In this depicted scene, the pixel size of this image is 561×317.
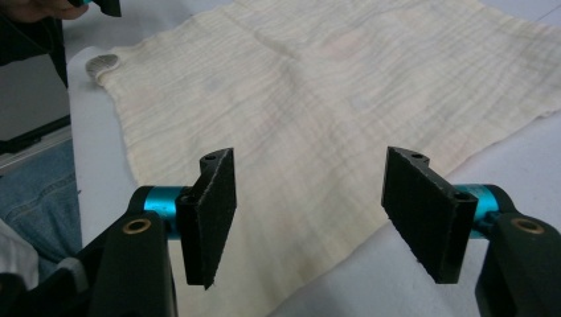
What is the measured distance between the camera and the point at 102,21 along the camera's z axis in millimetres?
359

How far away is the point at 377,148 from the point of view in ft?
0.540

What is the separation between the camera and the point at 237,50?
0.256 m

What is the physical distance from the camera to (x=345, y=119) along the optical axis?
18.3 centimetres

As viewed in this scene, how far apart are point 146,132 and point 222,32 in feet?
0.435

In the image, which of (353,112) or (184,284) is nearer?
(184,284)

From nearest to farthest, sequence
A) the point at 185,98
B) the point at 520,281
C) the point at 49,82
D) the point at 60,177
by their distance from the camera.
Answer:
the point at 520,281 < the point at 185,98 < the point at 60,177 < the point at 49,82

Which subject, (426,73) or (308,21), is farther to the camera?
(308,21)

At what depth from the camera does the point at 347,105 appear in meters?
0.190

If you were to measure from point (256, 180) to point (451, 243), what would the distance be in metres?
0.115

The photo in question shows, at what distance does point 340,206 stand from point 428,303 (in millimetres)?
55

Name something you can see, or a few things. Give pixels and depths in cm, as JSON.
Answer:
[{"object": "cloth", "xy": [318, 86], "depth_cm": 20.7}]

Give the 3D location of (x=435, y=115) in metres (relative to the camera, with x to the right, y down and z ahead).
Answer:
(0.093, -0.025, 0.171)

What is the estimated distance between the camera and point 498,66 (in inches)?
7.30

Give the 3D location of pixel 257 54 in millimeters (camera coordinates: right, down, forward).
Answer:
(-19, -89, 246)

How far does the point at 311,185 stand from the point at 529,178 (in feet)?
0.346

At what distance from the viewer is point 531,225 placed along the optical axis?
0.064 metres

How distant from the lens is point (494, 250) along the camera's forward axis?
0.061 meters
